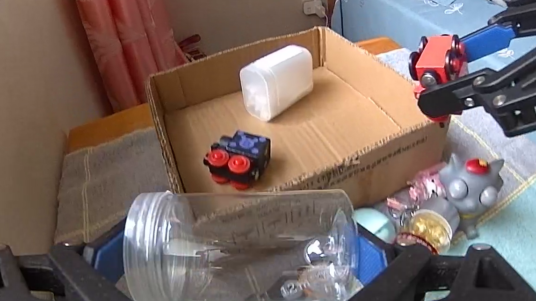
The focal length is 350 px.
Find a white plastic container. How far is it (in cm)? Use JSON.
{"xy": [277, 89], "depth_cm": 38.6}
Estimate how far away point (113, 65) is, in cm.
71.2
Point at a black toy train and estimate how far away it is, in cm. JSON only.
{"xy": [238, 158], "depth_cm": 31.5}
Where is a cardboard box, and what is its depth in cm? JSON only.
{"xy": [385, 149], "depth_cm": 25.8}
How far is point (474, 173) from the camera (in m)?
0.231
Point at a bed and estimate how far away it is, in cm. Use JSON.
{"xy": [377, 7], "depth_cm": 105.4}
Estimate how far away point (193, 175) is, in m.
0.347
